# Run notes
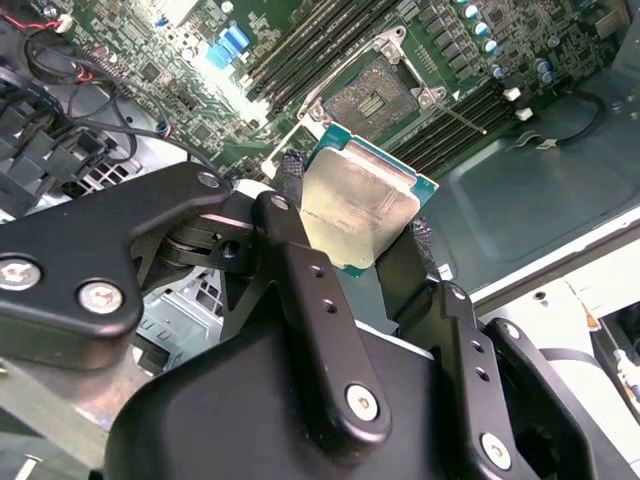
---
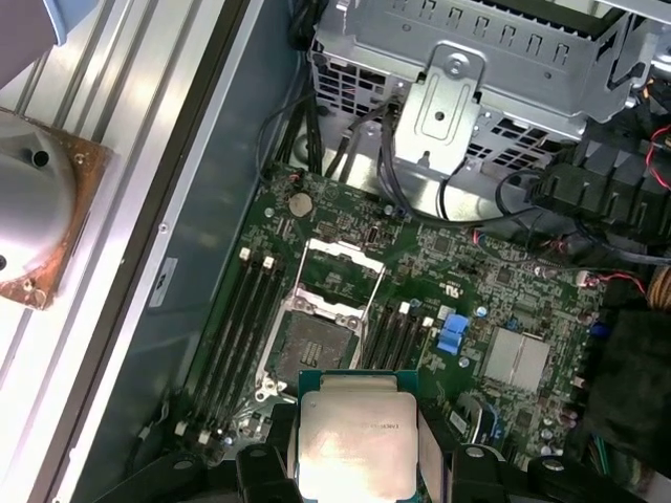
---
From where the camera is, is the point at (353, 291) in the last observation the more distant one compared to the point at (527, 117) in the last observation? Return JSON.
{"answer": true}
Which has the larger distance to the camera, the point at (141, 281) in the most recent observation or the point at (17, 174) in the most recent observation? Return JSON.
{"answer": "point at (17, 174) in the most recent observation"}
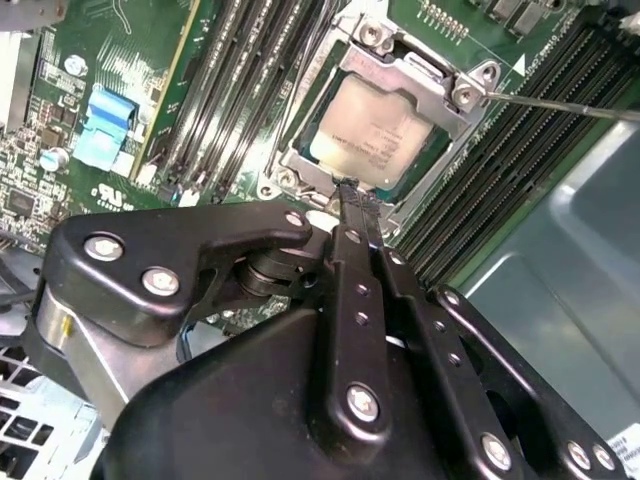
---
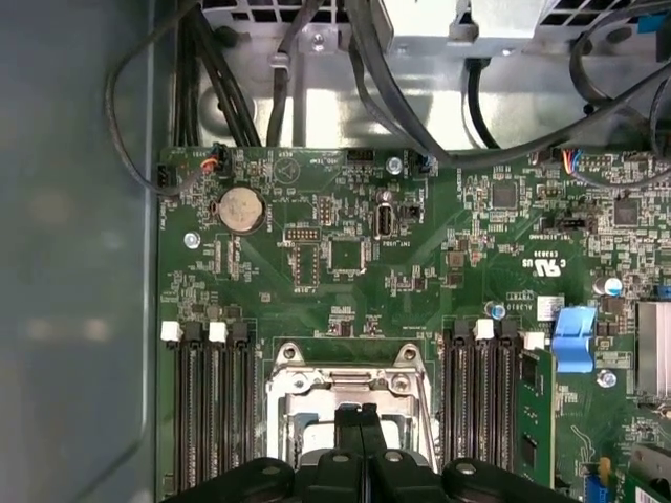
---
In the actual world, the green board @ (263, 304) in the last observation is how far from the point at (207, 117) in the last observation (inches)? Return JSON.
{"answer_in": 3.9}
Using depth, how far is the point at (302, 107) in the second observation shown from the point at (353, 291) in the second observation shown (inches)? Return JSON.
{"answer_in": 6.7}
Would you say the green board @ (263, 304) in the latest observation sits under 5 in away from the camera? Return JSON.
{"answer": false}
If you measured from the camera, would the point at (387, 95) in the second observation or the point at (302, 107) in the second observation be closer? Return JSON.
{"answer": "point at (387, 95) in the second observation"}
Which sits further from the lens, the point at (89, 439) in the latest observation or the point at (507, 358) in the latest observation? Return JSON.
{"answer": "point at (507, 358) in the latest observation"}
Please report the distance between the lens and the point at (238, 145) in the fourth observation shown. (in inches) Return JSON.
{"answer_in": 8.0}
